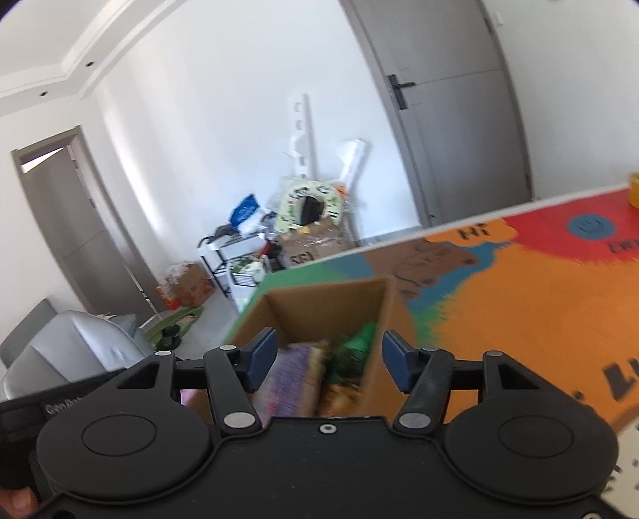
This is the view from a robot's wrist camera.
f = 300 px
3D distance between the spot at (195, 324) and the spot at (406, 295):
2.1 m.
the spot at (195, 319) depth from viewpoint:
2.2 m.
the spot at (125, 284) depth:
2.3 m.
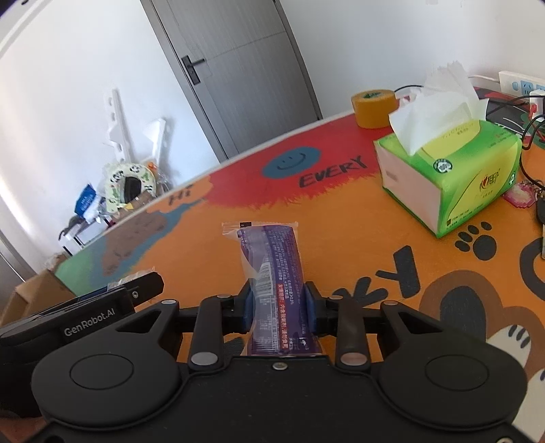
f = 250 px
3D distance between the spot at (256, 148) and the spot at (106, 52):
1.7 m.
the spot at (106, 52) depth from viewpoint:
1.2 m.
the spot at (420, 60) depth:
0.6 m.
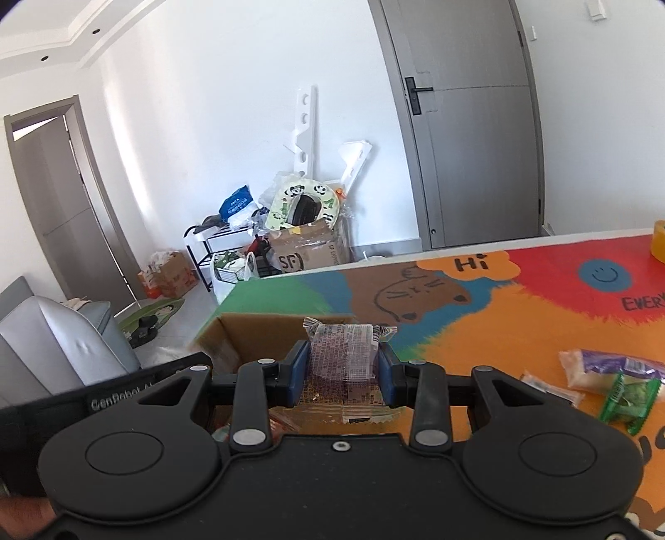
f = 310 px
3D distance between the spot at (557, 265) and the spot at (367, 529):
0.5 m.
the spot at (557, 265) depth from viewpoint:
0.4 m.
the spot at (502, 123) depth:
1.5 m.
